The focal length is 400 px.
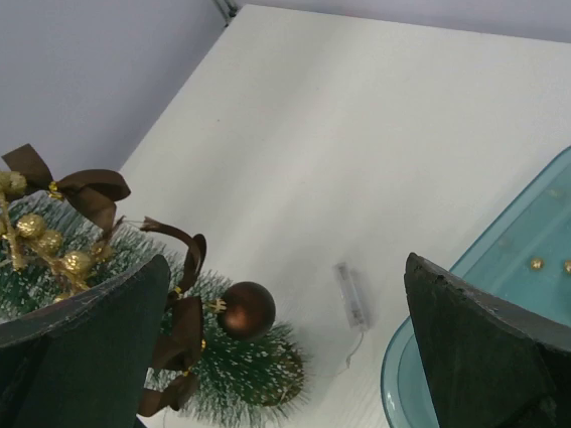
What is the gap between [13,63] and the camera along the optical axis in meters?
0.627

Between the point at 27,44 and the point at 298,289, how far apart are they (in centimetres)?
57.6

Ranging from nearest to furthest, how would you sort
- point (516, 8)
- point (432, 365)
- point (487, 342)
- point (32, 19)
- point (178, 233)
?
point (487, 342)
point (432, 365)
point (178, 233)
point (516, 8)
point (32, 19)

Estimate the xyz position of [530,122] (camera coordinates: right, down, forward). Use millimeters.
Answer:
(305, -114, 478)

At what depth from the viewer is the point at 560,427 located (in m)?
0.064

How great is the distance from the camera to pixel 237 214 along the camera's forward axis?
0.596m

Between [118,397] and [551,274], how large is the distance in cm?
43.3

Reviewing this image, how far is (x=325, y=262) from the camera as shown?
0.507 metres

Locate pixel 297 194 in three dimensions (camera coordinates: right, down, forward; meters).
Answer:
(0.018, -0.027, 0.568)

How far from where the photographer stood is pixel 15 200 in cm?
24.8

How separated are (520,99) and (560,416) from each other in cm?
53.6

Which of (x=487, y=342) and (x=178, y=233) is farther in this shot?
(x=178, y=233)

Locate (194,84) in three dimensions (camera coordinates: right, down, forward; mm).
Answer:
(-178, -255, 777)

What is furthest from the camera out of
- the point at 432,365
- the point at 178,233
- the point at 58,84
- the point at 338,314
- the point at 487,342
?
the point at 58,84

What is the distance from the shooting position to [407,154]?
52.7cm

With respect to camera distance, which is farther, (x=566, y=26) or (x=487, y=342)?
(x=566, y=26)

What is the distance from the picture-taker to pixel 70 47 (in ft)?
2.227

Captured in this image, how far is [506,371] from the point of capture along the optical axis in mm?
79

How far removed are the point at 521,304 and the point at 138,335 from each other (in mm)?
405

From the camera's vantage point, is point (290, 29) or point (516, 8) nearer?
point (516, 8)

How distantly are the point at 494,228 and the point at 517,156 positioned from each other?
0.511 feet

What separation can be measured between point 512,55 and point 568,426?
23.30 inches

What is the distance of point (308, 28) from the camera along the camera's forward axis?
0.716 metres
